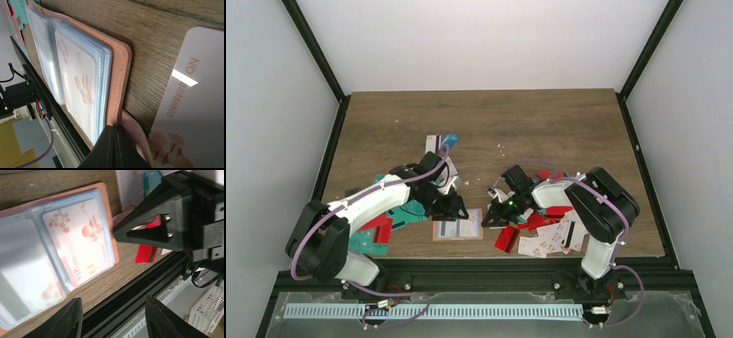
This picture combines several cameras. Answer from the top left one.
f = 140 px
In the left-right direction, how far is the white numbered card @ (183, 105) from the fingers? It comes to 27mm to the right.
